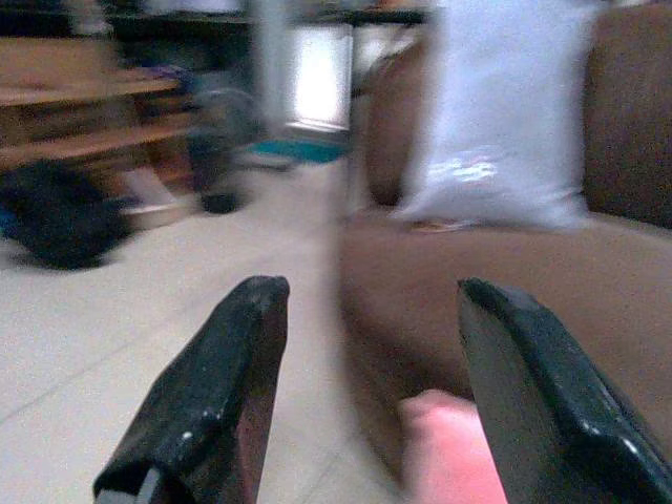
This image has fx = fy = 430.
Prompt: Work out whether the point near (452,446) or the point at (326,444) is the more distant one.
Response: the point at (326,444)

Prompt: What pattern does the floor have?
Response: The pale floor has thin, straight lines between its tiles.

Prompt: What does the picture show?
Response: A blurry low view past two dark gripper fingers shows a brown sofa or chair with a pale pillow-like object on it, a pink item beside it, and wooden shelves across a light tiled floor.

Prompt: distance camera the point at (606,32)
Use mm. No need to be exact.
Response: 767 mm

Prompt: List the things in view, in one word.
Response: Furniture

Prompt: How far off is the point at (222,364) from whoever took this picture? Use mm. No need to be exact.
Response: 64 mm

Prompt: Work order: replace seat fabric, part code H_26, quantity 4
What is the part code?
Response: The part code is H_26.

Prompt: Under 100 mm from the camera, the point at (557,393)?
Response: yes

